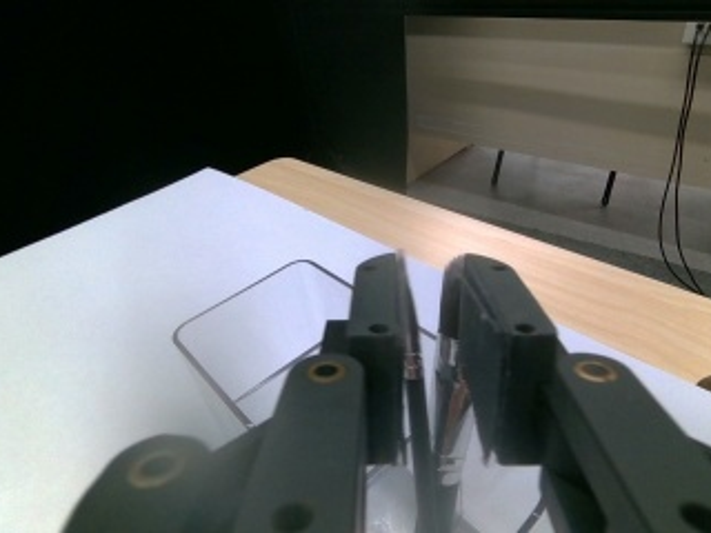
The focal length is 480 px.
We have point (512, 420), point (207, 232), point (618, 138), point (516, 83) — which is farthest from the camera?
point (516, 83)

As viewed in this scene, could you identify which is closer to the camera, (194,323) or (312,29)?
(194,323)

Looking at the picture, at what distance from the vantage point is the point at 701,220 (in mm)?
1383

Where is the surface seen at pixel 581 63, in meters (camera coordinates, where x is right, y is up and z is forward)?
(0.582, 0.525, 1.199)

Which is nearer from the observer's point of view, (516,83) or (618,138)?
(618,138)

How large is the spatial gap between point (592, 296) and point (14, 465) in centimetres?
36.4

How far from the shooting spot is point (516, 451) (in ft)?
0.249

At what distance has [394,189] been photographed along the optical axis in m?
1.385

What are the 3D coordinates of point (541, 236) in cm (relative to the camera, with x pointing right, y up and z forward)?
(59.9, 9.7, 151.6)

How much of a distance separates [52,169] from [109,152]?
0.282ft

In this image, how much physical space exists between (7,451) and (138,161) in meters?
0.639

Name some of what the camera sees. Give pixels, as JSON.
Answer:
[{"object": "thin flat stick", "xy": [407, 367]}]

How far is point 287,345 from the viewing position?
21.0cm

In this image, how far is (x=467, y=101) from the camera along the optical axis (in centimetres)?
150.8

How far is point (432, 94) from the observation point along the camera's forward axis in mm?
1590

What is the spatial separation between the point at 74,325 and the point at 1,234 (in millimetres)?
479

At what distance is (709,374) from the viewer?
0.262m

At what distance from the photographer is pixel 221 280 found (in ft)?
1.248
